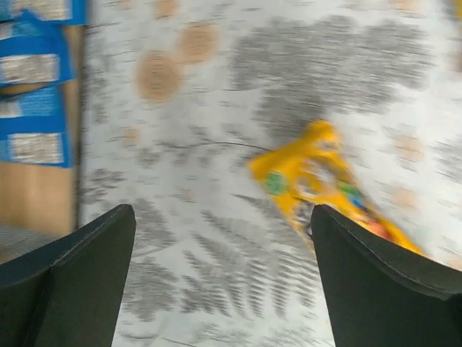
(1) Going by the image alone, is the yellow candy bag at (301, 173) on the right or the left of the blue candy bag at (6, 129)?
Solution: right
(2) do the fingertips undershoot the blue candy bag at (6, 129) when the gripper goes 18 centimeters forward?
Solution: no
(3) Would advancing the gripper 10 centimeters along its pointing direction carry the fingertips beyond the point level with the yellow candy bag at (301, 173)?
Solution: yes
